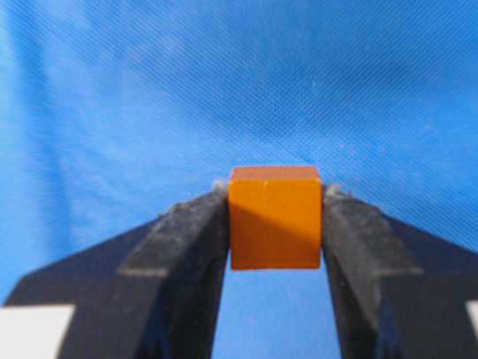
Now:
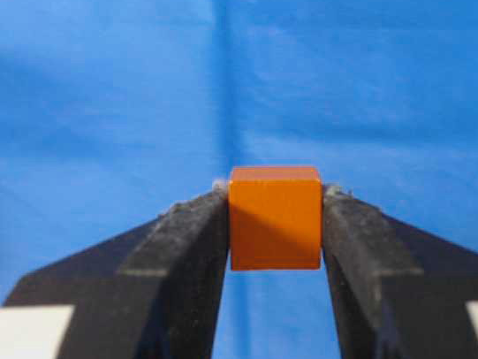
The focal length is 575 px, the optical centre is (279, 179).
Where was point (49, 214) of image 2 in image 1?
out of view
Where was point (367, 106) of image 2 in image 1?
hidden
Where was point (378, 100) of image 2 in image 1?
hidden
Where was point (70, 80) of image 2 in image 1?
out of view
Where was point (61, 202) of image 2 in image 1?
out of view
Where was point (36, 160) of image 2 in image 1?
out of view
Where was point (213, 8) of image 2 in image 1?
[16, 36]
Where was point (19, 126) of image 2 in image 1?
out of view
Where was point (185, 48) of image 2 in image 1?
out of view
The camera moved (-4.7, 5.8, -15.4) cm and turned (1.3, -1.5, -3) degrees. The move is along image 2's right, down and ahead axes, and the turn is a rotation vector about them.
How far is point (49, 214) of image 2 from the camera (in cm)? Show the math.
In image 1: out of view, so can't triangulate
Depth ≈ 39.1 cm
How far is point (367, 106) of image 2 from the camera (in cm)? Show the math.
In image 1: hidden, so can't triangulate
Depth ≈ 37.8 cm
